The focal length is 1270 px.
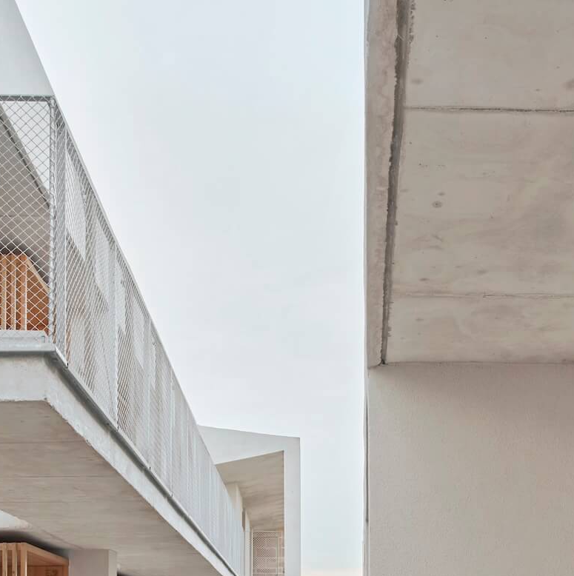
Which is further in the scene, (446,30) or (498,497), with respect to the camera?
(498,497)

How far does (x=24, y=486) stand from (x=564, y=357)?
5.20 m

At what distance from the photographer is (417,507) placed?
20.1ft

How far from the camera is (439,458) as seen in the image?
6.17m

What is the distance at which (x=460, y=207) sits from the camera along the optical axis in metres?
3.84

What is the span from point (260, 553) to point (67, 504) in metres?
28.1

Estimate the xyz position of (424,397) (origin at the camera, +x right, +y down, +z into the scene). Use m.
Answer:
(0.68, 0.54, 6.24)

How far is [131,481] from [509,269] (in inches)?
231

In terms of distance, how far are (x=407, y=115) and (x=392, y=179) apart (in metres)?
0.47

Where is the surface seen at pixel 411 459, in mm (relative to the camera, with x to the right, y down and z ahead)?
(610, 839, 6178)

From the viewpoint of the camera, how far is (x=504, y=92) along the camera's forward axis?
9.97 feet

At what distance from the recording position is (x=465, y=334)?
5576 mm

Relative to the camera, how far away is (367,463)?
6727 mm

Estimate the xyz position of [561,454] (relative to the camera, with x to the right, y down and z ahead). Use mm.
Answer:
(1346, 820, 6195)

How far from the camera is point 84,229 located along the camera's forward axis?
331 inches

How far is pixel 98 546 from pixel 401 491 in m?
9.57

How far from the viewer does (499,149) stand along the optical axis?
11.0ft

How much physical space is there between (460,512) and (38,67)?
8.26m

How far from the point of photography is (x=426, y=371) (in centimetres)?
626
